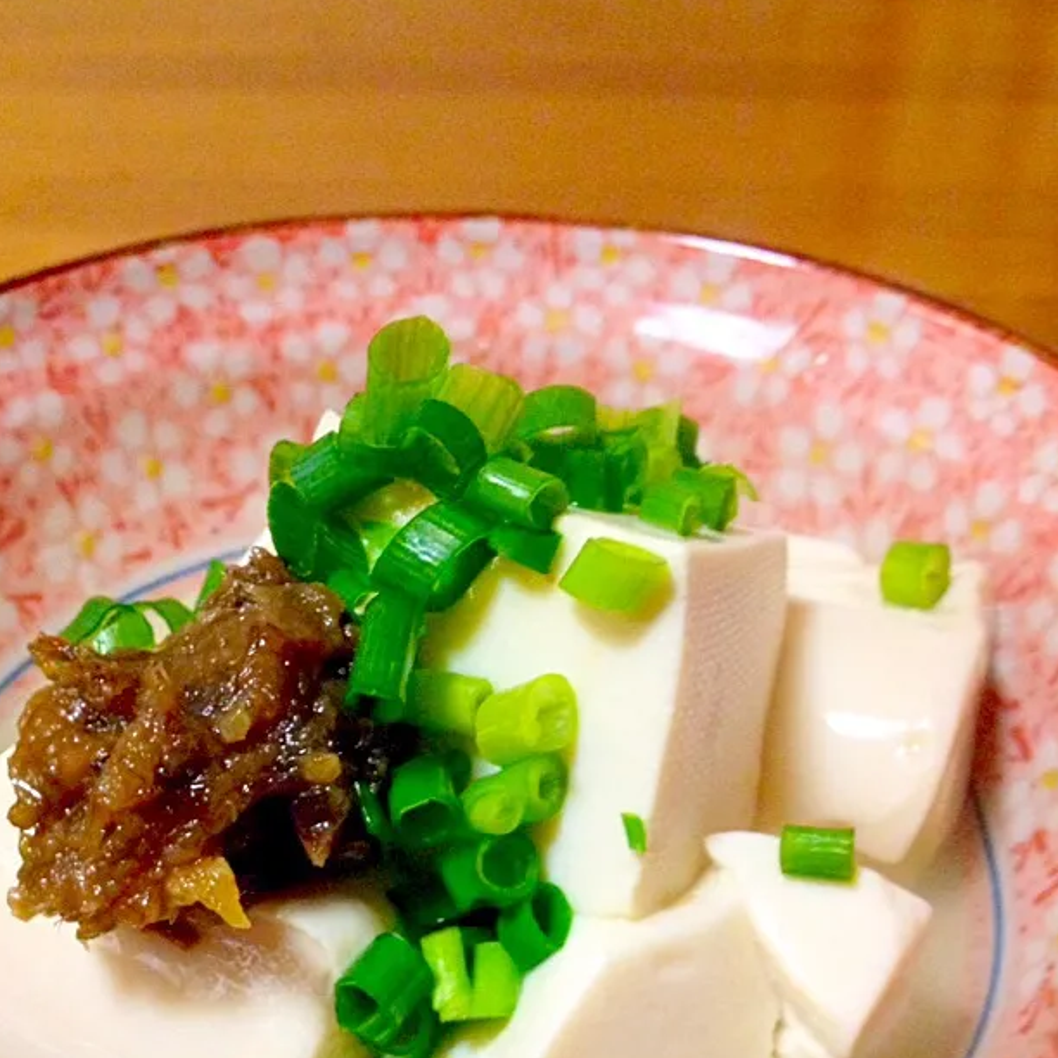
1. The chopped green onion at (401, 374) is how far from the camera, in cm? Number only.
19.0
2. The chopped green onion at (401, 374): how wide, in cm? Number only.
0.7
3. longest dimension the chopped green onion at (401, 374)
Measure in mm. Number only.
11
